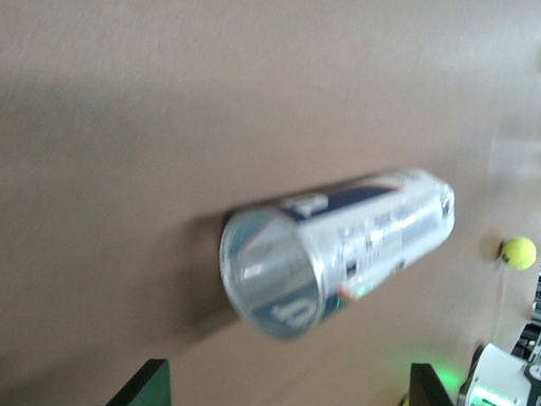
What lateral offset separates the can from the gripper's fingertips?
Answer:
0.6cm to the right
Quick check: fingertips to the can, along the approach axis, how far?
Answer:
approximately 5.9cm
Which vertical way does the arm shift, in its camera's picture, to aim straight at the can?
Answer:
up
